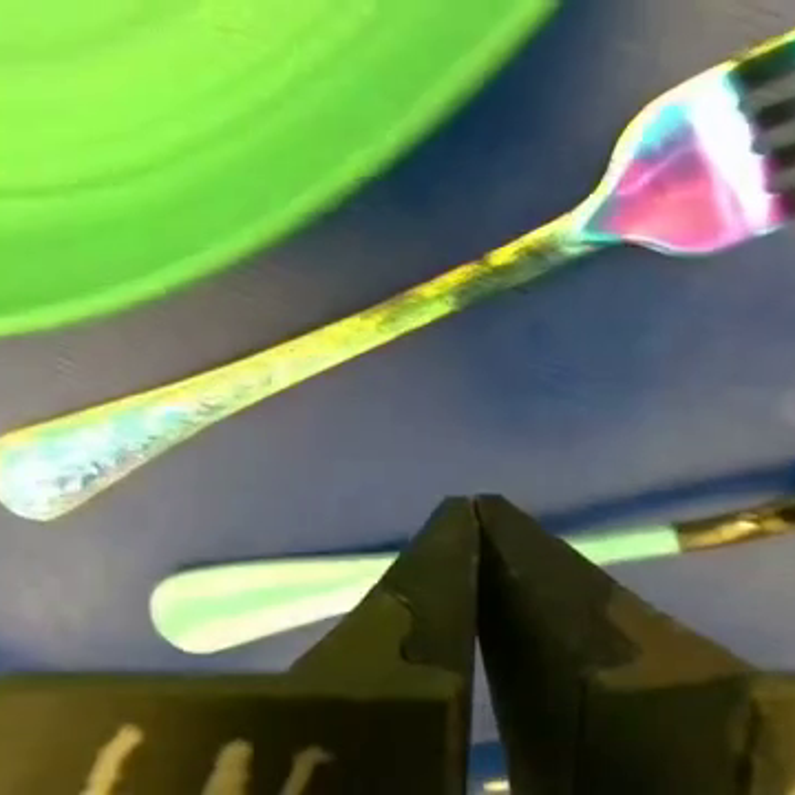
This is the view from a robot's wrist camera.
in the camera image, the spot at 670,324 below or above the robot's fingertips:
above
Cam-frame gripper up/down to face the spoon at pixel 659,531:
down
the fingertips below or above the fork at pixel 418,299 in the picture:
below
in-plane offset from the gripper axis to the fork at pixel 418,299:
left by 0.7 cm, up by 2.8 cm
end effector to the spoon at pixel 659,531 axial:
2.1 cm
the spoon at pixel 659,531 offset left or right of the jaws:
right by 3.8 cm
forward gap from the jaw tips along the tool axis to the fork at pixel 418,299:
3.1 cm
